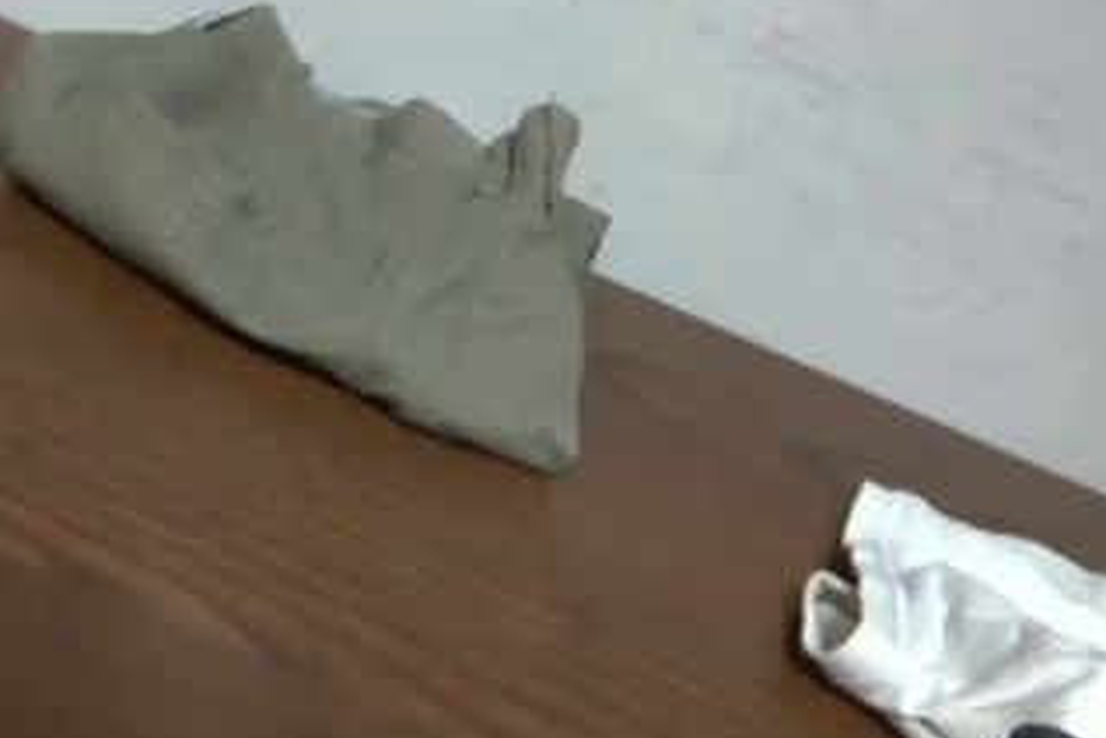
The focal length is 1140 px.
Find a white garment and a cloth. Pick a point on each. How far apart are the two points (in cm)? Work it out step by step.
White garment: pixel (985, 641), depth ≈ 42.0 cm
Cloth: pixel (379, 243), depth ≈ 46.2 cm
Gap across the image ≈ 27.4 cm
Depth gap = 46.2 - 42.0 = 4.2 cm
Straight-line distance = sqrt(gap across the image^2 + depth gap^2) = sqrt(27.4^2 + 4.2^2) = 27.7 cm
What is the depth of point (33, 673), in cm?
29.2
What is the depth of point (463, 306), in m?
0.455
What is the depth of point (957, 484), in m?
0.589
